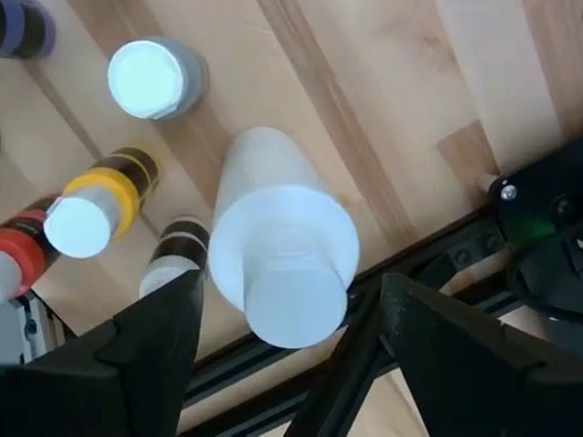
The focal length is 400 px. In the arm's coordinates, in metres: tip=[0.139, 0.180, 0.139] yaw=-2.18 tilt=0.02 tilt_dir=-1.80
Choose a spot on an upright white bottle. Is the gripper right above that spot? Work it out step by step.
Upright white bottle: pixel (279, 248)
Going straight down, the gripper lands at: (297, 287)
Error right in the image ≈ -0.004 m
Error up in the image ≈ 0.009 m
Image right, in the arm's axes = (cos(yaw), sin(yaw)) = (cos(-2.18), sin(-2.18)) = (-0.572, -0.820)
Image up, in the arm's axes = (-sin(yaw), cos(yaw)) = (0.820, -0.572)
Move = error right × image right + error up × image up = -0.004 × (-0.572, -0.820) + 0.009 × (0.820, -0.572) = (0.010, -0.002) m
Goal = tip + move = (0.139, 0.180) + (0.010, -0.002) = (0.149, 0.178) m
Distance to move = √(0.010² + (-0.002)²) = 0.010 m
Lined up (within 0.02 m)? 0.010 < 0.02, so yes
